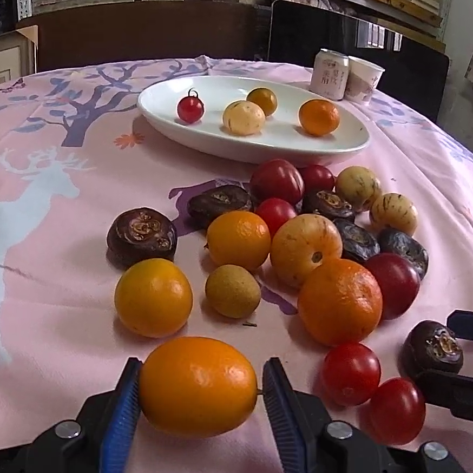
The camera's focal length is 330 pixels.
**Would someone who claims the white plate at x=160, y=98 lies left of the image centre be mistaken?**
no

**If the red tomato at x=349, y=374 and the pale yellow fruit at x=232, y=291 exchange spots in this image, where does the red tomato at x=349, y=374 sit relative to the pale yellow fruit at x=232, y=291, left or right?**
left

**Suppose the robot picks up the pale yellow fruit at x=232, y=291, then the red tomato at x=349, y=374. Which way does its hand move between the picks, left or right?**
right

